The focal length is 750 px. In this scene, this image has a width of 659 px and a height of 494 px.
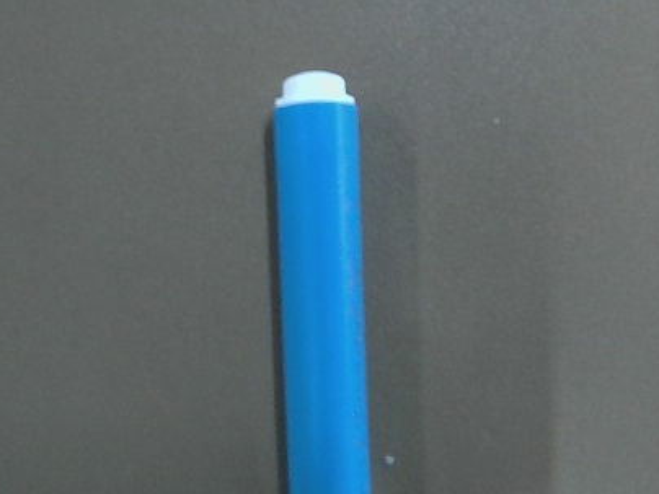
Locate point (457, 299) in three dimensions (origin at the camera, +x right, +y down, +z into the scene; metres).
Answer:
(0.024, 0.010, 0.145)

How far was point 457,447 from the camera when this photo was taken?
0.15 meters

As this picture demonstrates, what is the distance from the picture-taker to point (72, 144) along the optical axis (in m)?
0.14

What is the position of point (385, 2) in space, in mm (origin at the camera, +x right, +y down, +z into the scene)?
(11, -47, 141)

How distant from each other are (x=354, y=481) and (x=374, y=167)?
0.187 feet

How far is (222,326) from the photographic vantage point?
14.2cm

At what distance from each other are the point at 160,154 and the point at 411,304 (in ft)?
0.18

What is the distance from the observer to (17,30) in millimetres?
136

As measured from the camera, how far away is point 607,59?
144mm

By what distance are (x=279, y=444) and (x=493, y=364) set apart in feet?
0.14

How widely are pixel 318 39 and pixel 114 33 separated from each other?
0.04m

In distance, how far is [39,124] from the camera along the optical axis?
0.452 ft

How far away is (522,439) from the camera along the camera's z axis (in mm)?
147

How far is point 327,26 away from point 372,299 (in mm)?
52

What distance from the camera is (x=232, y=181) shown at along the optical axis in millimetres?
141

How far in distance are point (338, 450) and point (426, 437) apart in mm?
21

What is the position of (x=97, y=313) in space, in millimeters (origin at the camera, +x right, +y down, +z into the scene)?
(-43, 12, 140)

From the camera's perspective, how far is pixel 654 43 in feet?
0.47
